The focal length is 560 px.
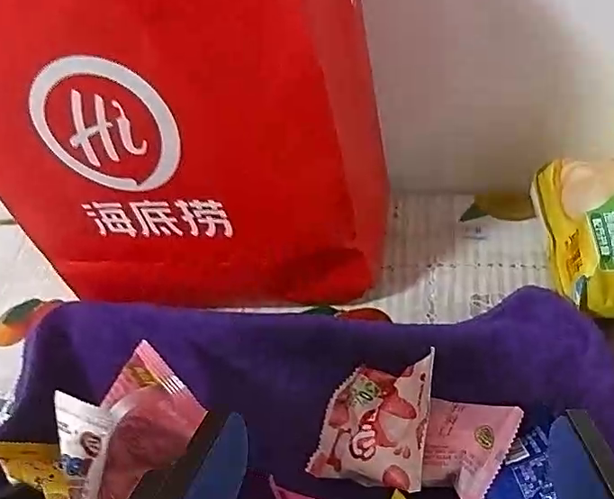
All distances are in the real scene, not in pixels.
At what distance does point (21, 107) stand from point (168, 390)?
0.532 feet

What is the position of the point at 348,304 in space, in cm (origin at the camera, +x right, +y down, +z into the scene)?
(2.6, 3.5, 34.5)

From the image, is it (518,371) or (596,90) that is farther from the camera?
(596,90)

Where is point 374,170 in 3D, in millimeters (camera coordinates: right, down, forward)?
(42, -50, 344)

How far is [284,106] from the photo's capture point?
0.230 metres

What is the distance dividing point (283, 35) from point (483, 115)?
19.7 cm

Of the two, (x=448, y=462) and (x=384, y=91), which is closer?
(x=448, y=462)

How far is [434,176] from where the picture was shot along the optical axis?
15.56 inches

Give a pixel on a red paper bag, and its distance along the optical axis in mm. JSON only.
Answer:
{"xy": [169, 65], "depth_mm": 219}

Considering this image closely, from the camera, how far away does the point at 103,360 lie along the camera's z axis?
332 mm

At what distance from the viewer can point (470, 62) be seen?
328mm

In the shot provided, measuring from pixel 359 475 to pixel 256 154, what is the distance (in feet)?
0.511

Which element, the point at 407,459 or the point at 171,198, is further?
the point at 171,198

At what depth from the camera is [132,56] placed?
21.8cm

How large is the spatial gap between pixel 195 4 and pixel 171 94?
0.045 m

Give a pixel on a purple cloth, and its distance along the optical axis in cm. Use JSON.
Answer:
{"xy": [225, 347], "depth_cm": 31.3}

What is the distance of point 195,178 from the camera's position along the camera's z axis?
0.268 metres

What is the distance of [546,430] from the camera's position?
0.236m

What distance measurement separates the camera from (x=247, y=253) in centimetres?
30.8
